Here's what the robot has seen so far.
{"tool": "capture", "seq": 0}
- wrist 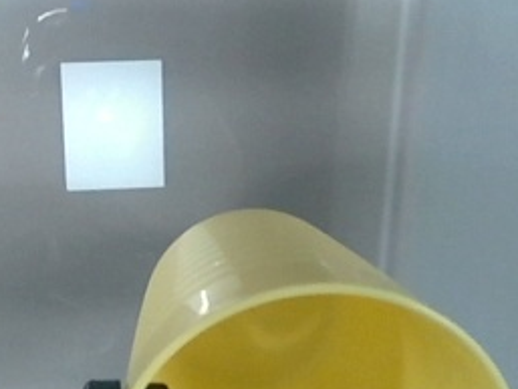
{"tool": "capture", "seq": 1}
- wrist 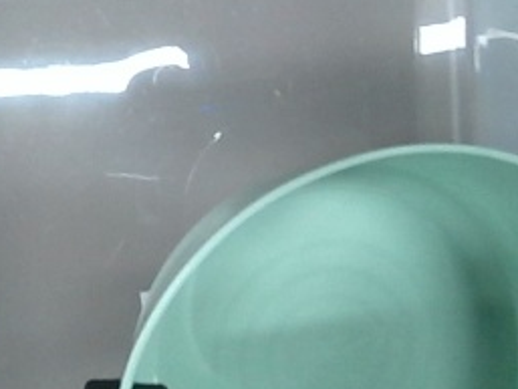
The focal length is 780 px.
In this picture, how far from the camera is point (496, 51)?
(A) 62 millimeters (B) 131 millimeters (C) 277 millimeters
C
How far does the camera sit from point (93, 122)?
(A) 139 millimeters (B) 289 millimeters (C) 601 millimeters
B
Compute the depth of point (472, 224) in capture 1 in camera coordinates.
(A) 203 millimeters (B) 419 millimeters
A
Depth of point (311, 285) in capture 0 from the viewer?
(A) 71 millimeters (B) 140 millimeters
B
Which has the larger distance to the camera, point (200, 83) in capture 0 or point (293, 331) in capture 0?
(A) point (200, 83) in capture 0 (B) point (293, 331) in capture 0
A
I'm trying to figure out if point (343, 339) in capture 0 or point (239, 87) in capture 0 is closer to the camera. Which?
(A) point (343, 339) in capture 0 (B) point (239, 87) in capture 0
A
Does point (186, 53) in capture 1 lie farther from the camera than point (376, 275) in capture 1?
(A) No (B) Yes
B
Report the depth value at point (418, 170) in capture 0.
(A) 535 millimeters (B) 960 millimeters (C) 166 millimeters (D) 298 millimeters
D
